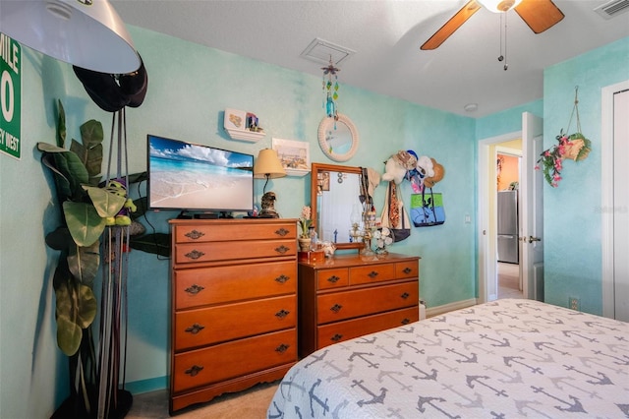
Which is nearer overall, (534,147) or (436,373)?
(436,373)

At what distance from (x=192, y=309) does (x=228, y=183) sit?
897 mm

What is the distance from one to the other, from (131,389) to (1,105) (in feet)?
6.31

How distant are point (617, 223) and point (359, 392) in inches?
107

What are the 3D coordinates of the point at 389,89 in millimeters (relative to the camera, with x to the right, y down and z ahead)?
(811, -1299, 3039)

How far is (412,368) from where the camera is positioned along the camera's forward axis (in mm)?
1027

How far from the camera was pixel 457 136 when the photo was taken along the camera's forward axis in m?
3.79

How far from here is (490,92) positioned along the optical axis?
313 cm

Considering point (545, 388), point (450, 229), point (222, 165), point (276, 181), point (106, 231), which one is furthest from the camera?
point (450, 229)

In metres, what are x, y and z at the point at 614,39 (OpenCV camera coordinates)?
(2.39, -1.35, 2.24)

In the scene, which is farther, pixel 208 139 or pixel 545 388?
pixel 208 139

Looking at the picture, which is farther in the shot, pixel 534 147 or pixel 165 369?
pixel 534 147

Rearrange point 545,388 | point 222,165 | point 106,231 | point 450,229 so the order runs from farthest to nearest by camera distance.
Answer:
point 450,229
point 222,165
point 106,231
point 545,388

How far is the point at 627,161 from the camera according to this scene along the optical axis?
2225 millimetres

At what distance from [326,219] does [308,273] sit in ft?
2.20

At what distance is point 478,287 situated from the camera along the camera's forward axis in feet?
12.8

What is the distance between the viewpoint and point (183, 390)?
5.71 feet

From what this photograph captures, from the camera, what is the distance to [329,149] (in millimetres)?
2840

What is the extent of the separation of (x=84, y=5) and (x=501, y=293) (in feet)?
17.8

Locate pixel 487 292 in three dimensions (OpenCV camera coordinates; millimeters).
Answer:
(2404, 1151, 3902)

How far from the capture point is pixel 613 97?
7.54 feet

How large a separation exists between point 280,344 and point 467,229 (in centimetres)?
304

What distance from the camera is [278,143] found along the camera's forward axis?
2.57 m
